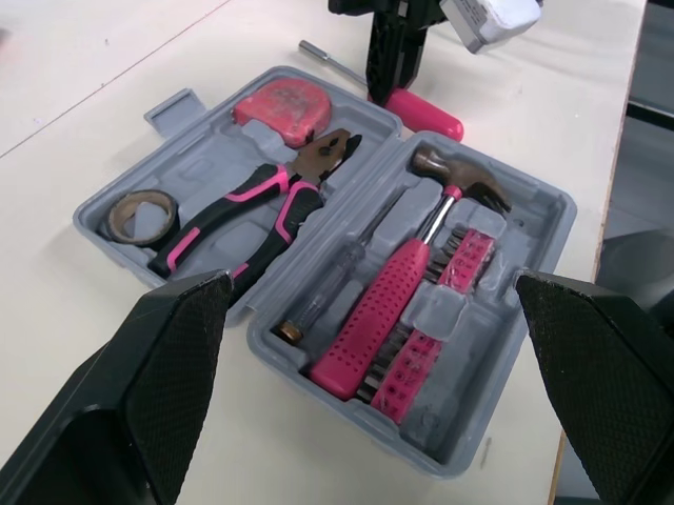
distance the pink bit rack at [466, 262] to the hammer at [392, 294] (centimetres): 4.9
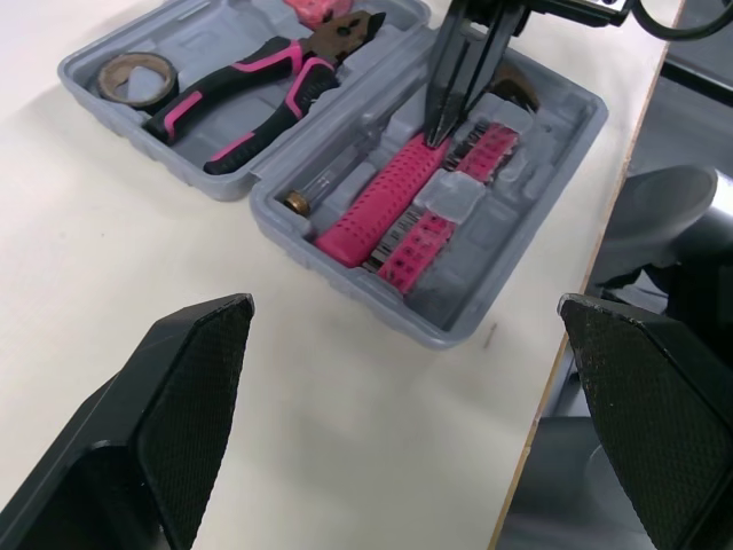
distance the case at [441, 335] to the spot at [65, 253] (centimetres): 16.6
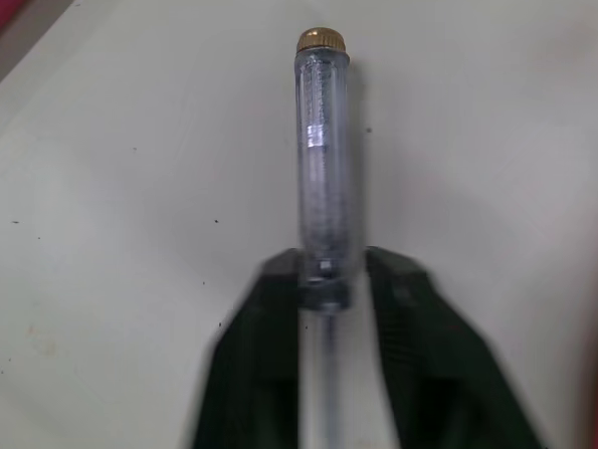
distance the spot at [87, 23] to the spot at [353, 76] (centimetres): 7.8
